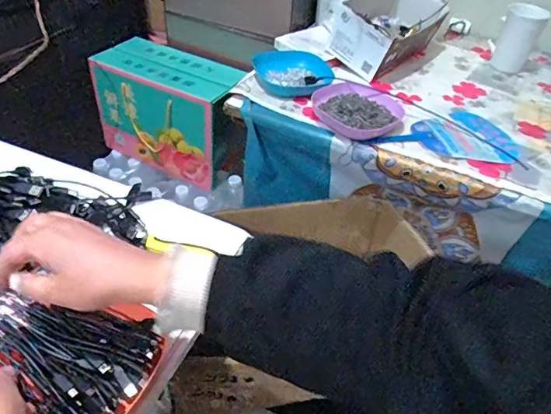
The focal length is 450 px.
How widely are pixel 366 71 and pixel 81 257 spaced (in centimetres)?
66.7

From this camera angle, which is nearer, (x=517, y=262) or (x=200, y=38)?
(x=517, y=262)

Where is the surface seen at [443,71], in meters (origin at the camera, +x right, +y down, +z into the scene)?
(0.345, -0.279, 0.923)

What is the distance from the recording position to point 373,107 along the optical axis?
2.484ft

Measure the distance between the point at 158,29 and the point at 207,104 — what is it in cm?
31.7

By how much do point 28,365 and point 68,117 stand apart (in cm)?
77.6

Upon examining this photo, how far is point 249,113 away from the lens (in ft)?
2.463

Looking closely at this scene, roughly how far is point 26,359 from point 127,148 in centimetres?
77.0

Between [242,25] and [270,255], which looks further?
[242,25]

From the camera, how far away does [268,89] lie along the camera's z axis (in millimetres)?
790

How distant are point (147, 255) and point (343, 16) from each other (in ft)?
2.089

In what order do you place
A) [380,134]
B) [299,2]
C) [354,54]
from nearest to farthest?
[380,134]
[354,54]
[299,2]

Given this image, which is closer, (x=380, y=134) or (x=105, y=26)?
(x=380, y=134)

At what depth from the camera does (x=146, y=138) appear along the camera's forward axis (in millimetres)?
1041

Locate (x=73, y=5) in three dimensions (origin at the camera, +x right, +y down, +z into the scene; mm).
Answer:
(-430, -429, 957)

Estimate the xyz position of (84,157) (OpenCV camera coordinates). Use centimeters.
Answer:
(-46.1, -11.9, 108.3)

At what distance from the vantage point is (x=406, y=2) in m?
0.985

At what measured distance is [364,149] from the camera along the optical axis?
0.706m

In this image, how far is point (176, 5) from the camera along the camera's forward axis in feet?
3.225

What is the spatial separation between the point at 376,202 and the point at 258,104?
0.273m

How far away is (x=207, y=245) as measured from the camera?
56.2cm

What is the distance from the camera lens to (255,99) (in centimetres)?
76.9

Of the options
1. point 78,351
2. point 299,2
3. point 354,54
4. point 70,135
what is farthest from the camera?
point 70,135
